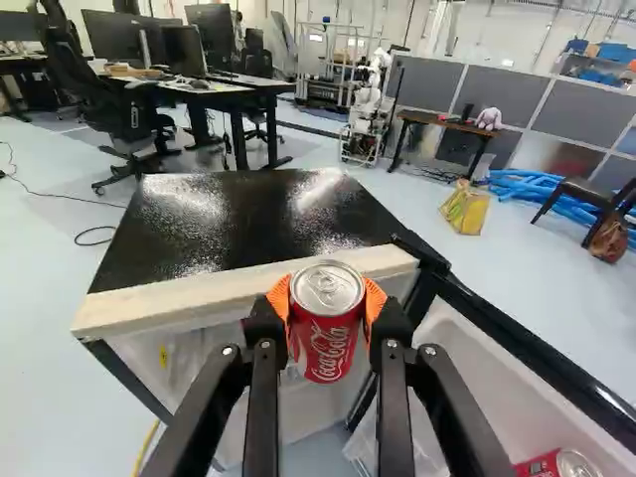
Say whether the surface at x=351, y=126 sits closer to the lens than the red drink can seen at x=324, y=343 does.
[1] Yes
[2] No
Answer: 2
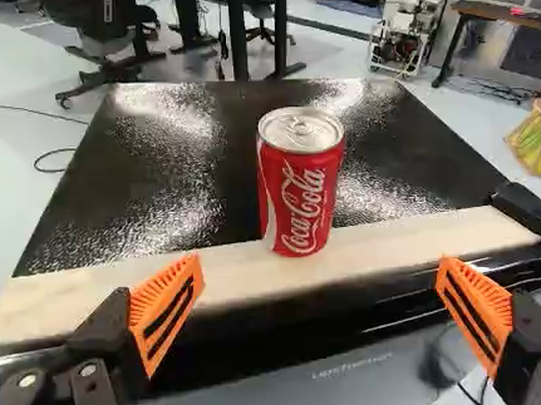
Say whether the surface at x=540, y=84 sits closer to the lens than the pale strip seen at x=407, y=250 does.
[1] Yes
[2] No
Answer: 2
